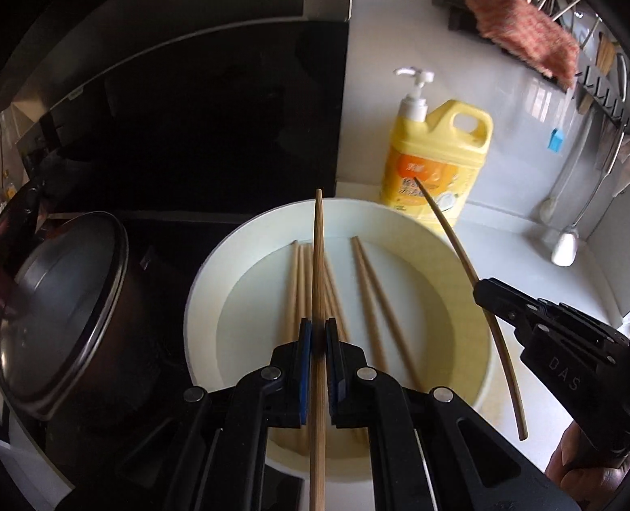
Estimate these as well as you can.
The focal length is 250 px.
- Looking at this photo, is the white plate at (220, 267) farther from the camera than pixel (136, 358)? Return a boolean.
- True
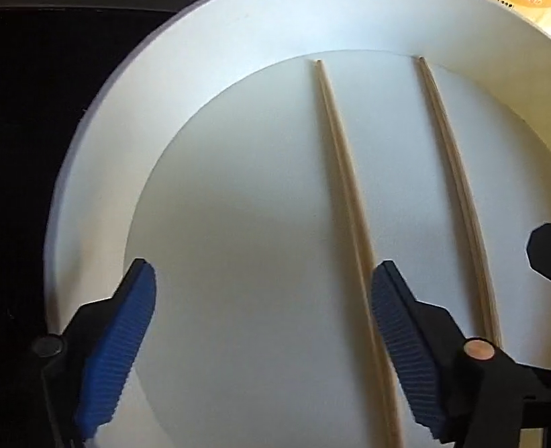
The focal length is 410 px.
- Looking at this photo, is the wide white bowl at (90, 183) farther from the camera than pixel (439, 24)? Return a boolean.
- False
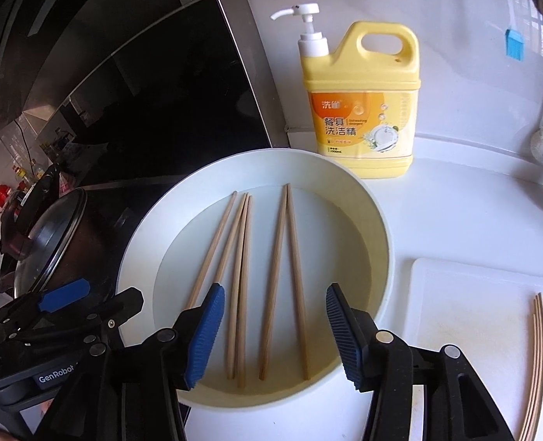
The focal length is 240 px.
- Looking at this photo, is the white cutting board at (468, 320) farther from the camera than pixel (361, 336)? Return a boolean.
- True
